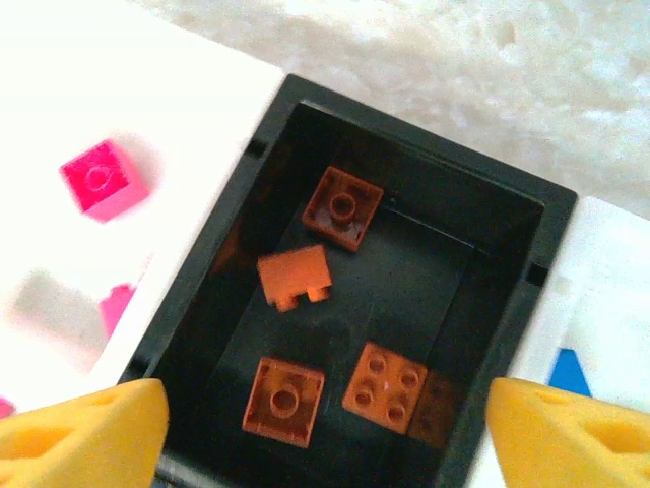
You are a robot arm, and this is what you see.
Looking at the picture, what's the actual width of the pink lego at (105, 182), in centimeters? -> Approximately 3.4 cm.
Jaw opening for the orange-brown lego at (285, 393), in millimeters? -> That'd be about 32 mm.
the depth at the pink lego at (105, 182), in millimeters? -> Roughly 212 mm from the viewpoint.
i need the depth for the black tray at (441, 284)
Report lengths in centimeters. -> Roughly 21.4 cm.
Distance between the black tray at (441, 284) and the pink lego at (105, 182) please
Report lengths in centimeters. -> 18.8 cm or so.
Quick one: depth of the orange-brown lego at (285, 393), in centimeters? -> About 18.9 cm from the camera.
